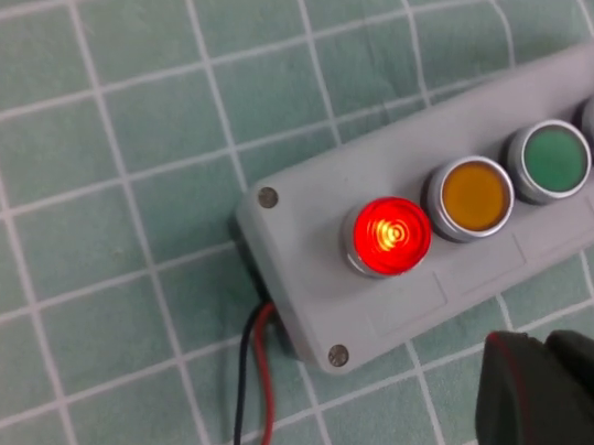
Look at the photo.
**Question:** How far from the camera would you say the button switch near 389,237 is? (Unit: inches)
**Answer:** 8.3 in

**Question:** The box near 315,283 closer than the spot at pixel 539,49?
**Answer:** yes

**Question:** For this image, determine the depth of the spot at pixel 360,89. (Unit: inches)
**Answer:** 12.0 in

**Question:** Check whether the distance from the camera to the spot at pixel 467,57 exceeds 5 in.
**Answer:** yes

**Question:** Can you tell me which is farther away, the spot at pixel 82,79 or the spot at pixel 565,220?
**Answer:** the spot at pixel 82,79

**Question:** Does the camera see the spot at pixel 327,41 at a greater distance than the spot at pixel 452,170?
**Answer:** yes

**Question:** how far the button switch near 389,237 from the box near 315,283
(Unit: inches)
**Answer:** 1.2 in

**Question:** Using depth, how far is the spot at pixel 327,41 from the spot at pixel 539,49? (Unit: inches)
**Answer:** 4.0 in

